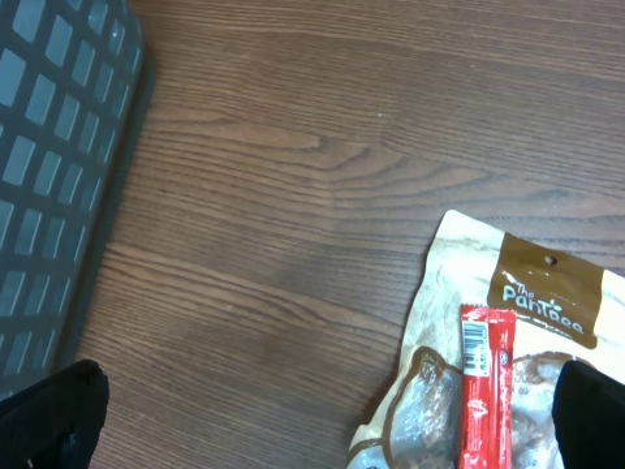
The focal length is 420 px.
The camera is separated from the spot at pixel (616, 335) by 0.263 meters.
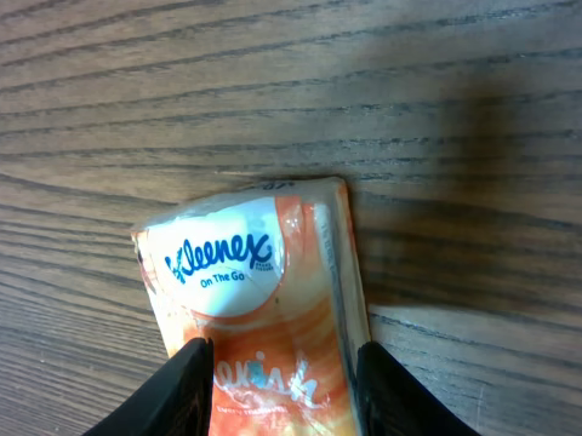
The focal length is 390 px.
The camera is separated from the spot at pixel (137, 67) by 0.114 meters.
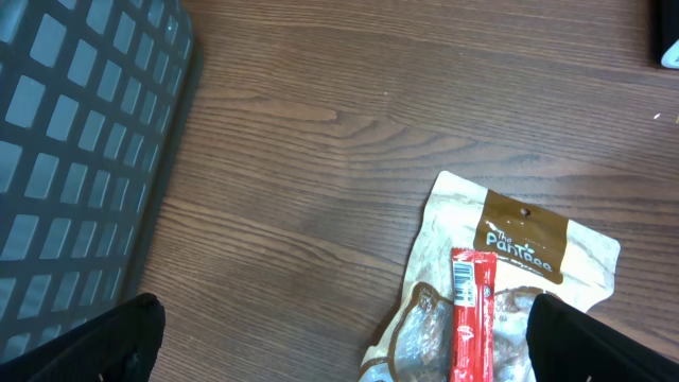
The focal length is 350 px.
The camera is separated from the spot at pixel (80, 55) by 0.208 meters.
